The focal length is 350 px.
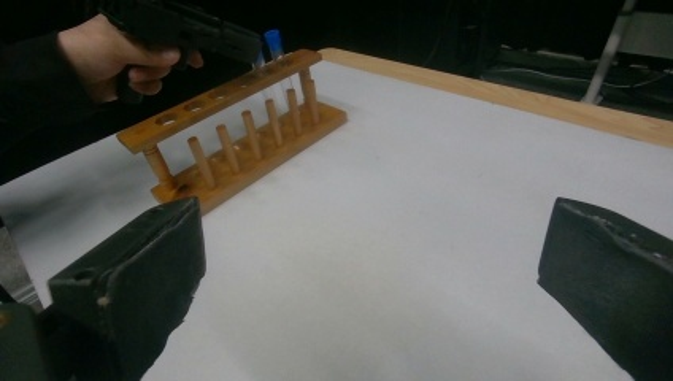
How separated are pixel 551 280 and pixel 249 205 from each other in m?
0.303

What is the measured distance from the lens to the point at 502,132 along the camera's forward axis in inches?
15.76

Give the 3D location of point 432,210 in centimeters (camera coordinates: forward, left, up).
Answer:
(32.0, -8.9, -1.9)

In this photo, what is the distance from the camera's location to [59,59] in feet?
0.984

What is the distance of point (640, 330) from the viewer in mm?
63

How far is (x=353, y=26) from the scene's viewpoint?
1634 mm

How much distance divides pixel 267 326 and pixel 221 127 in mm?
189

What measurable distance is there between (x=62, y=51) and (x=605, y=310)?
0.403 meters

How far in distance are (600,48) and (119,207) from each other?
2.264 meters

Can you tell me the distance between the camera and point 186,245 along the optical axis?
0.078 m

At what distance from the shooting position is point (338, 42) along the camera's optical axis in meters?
1.634

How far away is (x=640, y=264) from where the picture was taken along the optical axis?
63 mm

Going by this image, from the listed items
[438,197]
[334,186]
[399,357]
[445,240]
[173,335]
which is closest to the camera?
[399,357]

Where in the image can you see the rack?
(238, 135)

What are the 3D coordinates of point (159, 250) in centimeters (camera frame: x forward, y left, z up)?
(6.8, 3.5, -1.2)

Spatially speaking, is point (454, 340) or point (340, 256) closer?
point (454, 340)

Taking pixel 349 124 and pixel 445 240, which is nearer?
pixel 445 240

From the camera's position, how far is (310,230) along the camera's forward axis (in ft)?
1.038
